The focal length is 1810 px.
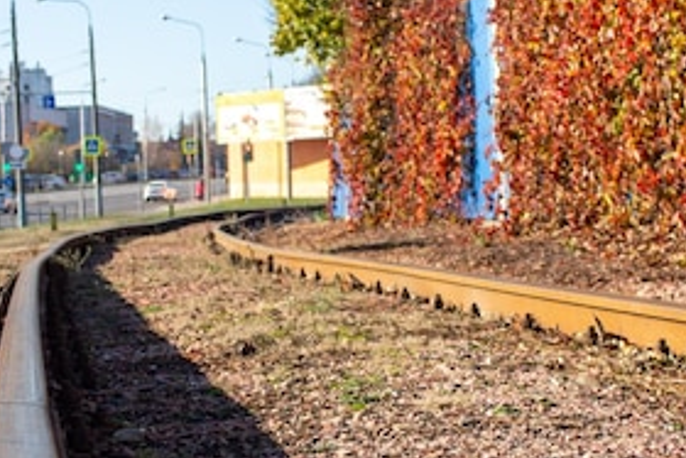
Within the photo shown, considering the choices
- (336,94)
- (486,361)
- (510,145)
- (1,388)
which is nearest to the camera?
(1,388)

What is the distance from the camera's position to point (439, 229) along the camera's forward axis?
21130 millimetres

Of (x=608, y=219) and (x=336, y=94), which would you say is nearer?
(x=608, y=219)

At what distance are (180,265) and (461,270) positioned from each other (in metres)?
8.73

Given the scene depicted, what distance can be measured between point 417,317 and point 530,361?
2816 millimetres

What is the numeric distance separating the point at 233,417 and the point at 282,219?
31322 millimetres

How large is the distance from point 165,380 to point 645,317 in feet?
8.43

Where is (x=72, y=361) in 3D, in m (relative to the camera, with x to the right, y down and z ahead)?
(-1.42, 0.69, 9.50)

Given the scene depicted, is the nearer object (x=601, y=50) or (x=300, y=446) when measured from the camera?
(x=300, y=446)

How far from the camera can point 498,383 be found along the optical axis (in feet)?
27.5

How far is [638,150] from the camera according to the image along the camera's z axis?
14063 millimetres

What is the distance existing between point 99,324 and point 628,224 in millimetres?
4280

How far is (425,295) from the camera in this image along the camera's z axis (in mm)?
13296

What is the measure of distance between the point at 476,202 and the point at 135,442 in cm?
1317

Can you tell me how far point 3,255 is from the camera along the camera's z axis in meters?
30.1

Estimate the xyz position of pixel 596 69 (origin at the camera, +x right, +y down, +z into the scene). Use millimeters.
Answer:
(2100, -1318, 15049)

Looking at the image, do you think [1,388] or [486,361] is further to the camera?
[486,361]

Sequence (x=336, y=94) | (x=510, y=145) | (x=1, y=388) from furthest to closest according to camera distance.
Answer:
(x=336, y=94) > (x=510, y=145) > (x=1, y=388)

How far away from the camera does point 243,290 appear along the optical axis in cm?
1654

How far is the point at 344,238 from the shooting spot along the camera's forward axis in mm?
23129

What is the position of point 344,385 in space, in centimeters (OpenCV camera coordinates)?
(1, 75, 865)

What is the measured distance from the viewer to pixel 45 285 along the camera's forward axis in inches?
621

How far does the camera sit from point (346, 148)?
83.4 feet
